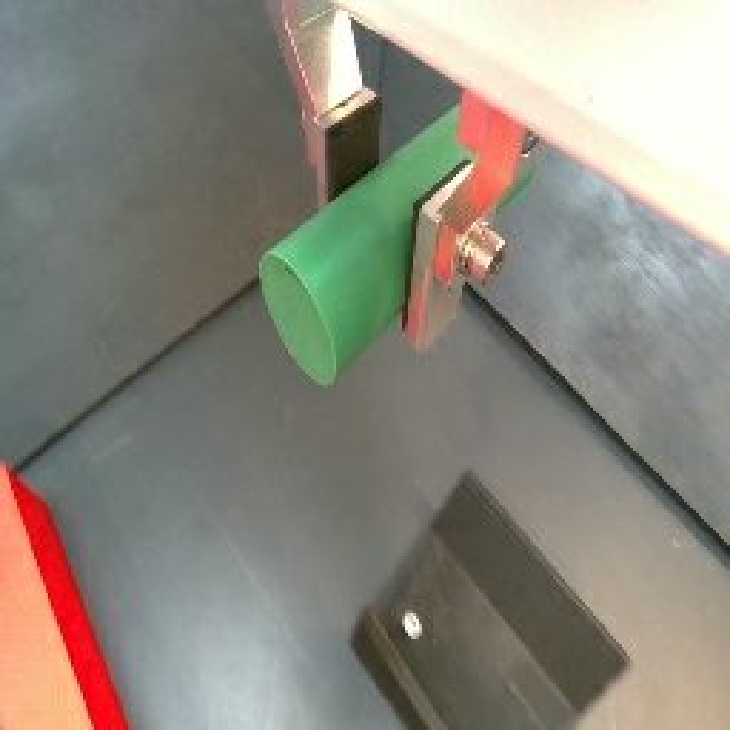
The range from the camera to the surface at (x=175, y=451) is 12.3 inches.
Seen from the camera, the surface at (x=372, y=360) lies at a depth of 14.1 inches.
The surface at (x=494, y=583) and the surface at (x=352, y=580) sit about 3.6 inches from each other.
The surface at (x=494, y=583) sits 11.1 inches from the camera.
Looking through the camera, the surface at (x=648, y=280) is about 13.0 inches away.
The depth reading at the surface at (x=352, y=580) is 11.4 inches.
